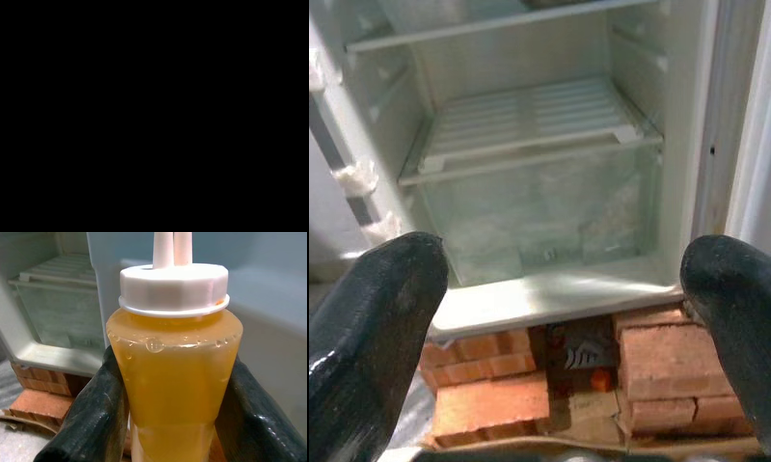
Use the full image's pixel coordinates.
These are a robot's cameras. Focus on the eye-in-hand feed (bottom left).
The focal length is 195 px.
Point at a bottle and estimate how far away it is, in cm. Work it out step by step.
Pixel: (175, 370)
Endpoints: (111, 347), (238, 347)
Apparent span = 238 - 111 = 127 px
Actual span ≈ 4.1 cm
Distance from the camera = focal length · actual span / apparent span = 195 · 4.1 / 127 = 6.3 cm
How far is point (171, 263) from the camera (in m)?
0.062
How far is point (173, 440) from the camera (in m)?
0.075
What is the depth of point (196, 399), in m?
0.064
